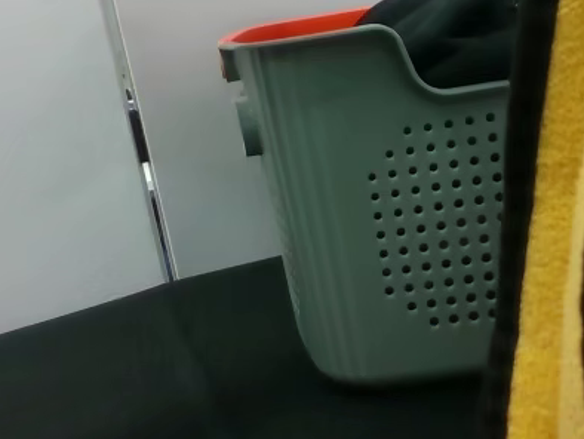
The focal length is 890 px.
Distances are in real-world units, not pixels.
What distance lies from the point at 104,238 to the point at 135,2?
0.611ft

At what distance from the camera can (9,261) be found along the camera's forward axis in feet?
2.309

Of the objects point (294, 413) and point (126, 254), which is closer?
point (294, 413)

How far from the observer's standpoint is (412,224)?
449mm

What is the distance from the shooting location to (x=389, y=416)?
0.460 metres

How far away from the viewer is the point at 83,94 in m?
0.700

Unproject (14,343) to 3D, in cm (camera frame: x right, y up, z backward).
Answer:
(-20.0, -8.9, -66.2)

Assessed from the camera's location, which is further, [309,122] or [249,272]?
[249,272]

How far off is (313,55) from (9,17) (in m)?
0.347

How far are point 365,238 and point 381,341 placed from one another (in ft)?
0.187

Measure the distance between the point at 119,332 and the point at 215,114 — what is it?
19.2cm

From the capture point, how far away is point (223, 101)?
0.721m

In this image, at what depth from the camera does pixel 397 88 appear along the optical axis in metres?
0.425

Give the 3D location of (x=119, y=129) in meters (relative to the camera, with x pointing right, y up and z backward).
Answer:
(-0.136, 0.071, -0.709)

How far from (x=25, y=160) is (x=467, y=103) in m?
0.396

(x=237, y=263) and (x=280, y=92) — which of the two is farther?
(x=237, y=263)

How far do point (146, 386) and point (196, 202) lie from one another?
0.707ft

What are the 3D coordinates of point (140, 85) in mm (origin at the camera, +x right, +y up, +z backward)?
(-120, 106, -708)

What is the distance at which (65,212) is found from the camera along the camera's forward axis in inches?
27.89

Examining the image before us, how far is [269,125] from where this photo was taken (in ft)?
1.497

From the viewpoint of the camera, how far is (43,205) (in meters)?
0.705
